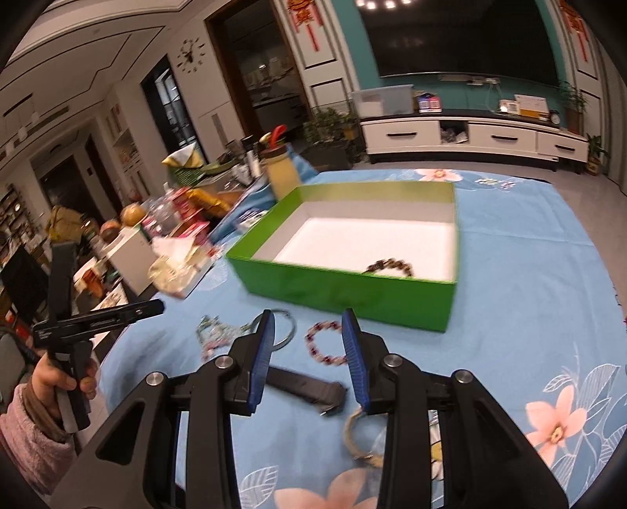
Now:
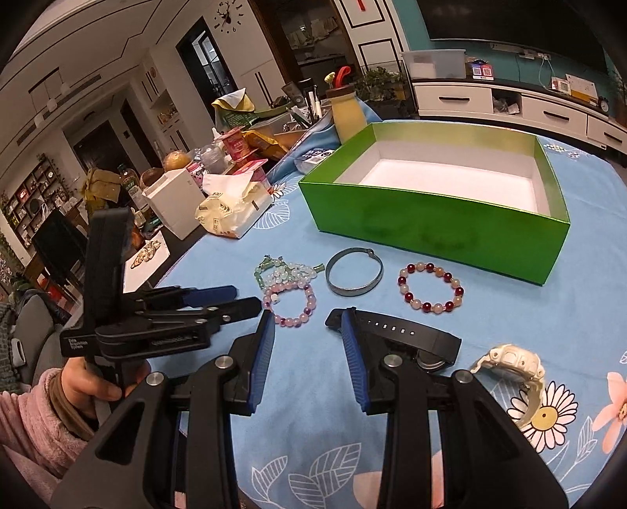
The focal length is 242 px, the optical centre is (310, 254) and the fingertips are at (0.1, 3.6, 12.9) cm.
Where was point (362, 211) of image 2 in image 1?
[280, 279]
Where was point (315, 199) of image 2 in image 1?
[241, 269]
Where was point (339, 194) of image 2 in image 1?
[256, 266]
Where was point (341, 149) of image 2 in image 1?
[268, 216]
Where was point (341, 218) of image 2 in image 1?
[262, 284]
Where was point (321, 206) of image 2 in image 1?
[247, 274]
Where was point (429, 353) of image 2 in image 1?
[321, 401]
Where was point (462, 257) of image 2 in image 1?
[365, 313]
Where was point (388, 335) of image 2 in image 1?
[290, 386]
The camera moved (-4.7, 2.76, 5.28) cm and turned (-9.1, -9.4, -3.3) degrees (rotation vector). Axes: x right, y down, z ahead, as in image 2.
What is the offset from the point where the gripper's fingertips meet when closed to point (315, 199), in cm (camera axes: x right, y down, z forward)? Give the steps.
In image 1: (241, 269)
Lens distortion: too large to triangulate
Depth ≈ 26.9 cm
Right of the camera = (x - centre x) × depth / focal length = (315 - 310) × 26.9 / 242 = 0.6 cm
Down from the camera = (y - centre y) × depth / focal length = (199 - 254) × 26.9 / 242 = -6.1 cm
Offset = (right, down, depth) - fingertips = (0.6, -6.1, 26.9) - (0.1, 3.6, 12.9) = (0.5, -9.7, 14.0) cm
Would closing now pinch that exact spot? no
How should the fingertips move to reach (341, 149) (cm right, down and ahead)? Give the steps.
In image 1: (268, 216)
Lens distortion: too large to triangulate
Depth ≈ 31.0 cm
Right of the camera ≈ 4.3 cm
Down from the camera ≈ -14.5 cm
Offset = (right, down, depth) - fingertips = (4.3, -14.5, 31.0) - (0.1, 3.6, 12.9) = (4.2, -18.1, 18.1) cm
Would closing now pinch that exact spot? no
